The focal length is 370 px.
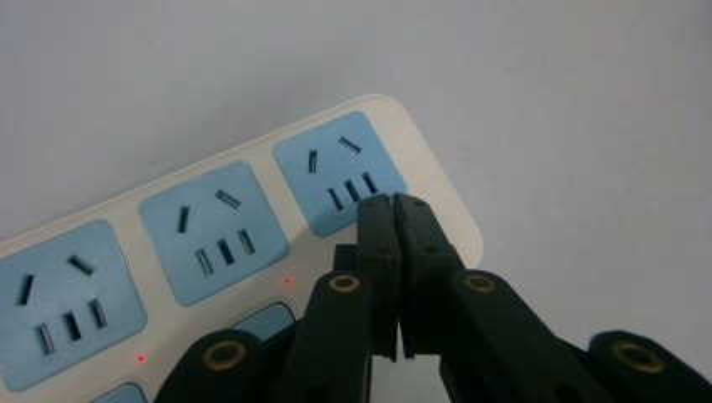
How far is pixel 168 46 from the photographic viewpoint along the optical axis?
0.510 ft

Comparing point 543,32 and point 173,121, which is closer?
point 173,121

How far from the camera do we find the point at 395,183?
0.397 feet

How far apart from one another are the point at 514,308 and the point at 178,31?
0.17 meters

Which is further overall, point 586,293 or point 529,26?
point 529,26

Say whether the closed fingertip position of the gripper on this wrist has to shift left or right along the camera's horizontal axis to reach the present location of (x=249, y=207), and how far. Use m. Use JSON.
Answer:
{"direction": "left", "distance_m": 0.042}

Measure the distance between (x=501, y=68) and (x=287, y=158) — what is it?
0.12 m

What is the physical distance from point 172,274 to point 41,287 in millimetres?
33

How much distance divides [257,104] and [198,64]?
0.03 m

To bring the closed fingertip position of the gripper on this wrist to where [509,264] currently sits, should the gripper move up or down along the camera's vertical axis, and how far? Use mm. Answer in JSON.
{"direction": "down", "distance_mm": 19}

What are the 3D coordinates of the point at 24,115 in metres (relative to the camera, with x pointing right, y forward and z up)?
(-0.128, 0.139, 0.033)

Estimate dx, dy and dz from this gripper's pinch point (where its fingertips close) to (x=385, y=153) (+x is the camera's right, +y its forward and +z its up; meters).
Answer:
(0.000, 0.010, 0.024)

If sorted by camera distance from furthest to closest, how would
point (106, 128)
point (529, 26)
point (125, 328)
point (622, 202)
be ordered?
point (529, 26) > point (622, 202) > point (106, 128) > point (125, 328)

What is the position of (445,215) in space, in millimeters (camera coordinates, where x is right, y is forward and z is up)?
(30, 121, -5)

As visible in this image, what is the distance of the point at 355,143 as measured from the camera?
12.3 centimetres

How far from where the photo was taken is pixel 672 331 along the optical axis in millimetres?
153

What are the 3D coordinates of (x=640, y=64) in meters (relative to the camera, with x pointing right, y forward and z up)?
(0.150, 0.191, 0.072)

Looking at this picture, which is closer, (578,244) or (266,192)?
(266,192)

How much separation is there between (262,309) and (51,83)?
0.13 meters

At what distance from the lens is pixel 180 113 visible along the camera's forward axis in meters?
0.15

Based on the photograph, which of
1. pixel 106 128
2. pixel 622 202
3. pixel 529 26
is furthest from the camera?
pixel 529 26

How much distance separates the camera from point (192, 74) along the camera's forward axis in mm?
154

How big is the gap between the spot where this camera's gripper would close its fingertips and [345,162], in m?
0.03

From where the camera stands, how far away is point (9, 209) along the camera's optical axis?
0.13m

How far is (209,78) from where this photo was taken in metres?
0.15

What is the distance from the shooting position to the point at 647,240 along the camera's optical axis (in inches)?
6.42

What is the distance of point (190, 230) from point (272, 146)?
1.41 inches
